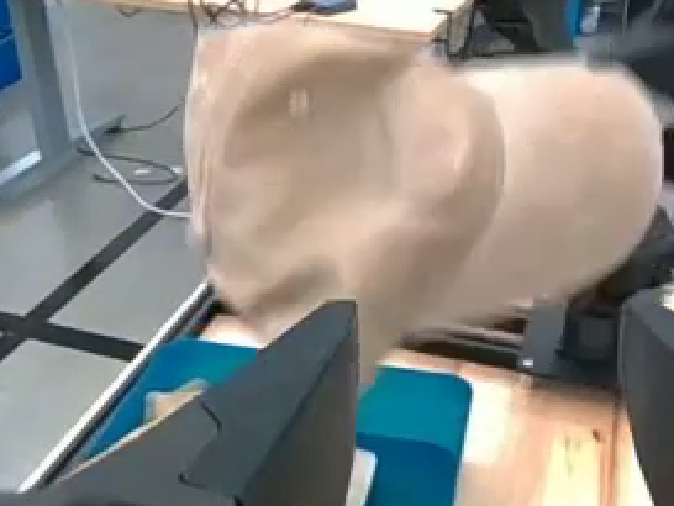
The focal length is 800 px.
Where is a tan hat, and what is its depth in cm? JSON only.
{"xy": [428, 191], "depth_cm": 29.7}
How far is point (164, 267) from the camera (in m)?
2.475
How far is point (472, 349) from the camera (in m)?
0.751
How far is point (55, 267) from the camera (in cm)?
244.6
